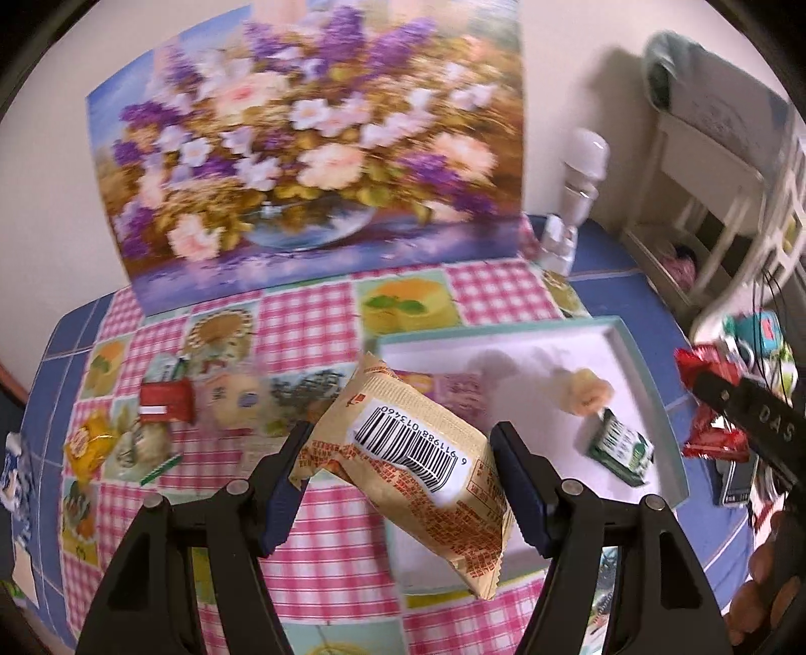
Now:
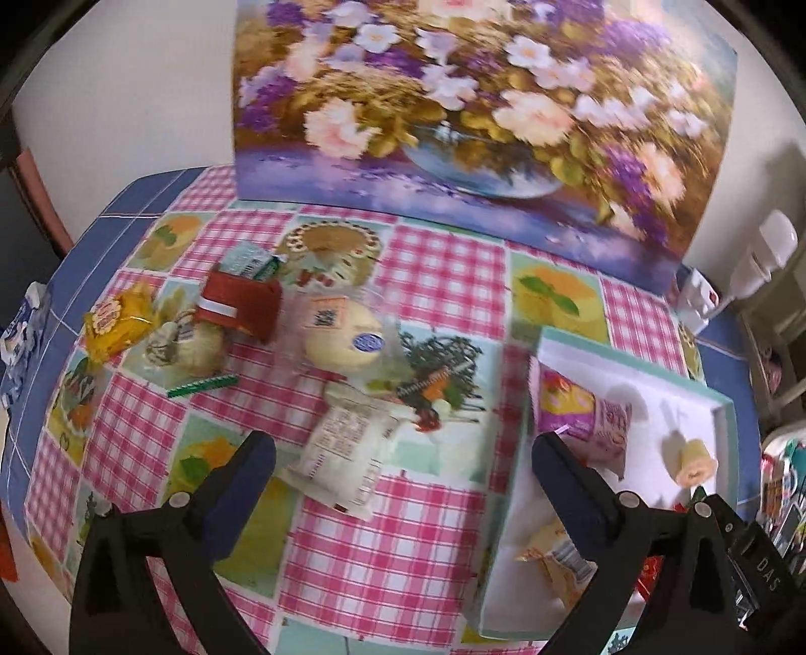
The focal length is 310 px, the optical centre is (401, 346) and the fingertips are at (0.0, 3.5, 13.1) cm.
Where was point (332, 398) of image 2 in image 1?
[244, 447]
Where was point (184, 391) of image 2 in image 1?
[150, 478]
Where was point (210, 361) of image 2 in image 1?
[162, 450]
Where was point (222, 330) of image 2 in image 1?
[162, 425]
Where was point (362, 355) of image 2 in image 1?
[249, 410]
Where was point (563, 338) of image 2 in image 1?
[401, 339]
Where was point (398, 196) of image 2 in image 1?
[256, 274]
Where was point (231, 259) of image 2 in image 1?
[152, 370]
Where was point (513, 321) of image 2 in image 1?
[365, 340]
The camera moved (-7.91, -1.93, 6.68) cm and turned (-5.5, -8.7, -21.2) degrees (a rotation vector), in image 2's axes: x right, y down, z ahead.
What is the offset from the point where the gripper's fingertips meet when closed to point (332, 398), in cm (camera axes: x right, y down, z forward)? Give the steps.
Match in image 1: (244, 447)
Lens distortion: too large to triangulate
Depth ≈ 21.2 cm
Right of the camera ≈ -4.9 cm
Down from the camera ≈ 3.7 cm
Offset = (right, down, depth) - fingertips = (-4.9, 3.7, 21.2) - (0.0, 3.5, 13.1) = (-4.9, 0.2, 8.1) cm
Between the fingers? no
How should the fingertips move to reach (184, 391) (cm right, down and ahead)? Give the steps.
Match in image 1: (150, 478)
Lens distortion: too large to triangulate
Depth ≈ 20.0 cm
Right of the camera ≈ -17.3 cm
Down from the camera ≈ 3.6 cm
Offset = (right, down, depth) - fingertips = (-17.3, 3.6, 20.0) - (0.0, 3.5, 13.1) = (-17.3, 0.1, 6.9) cm
Between the fingers? no
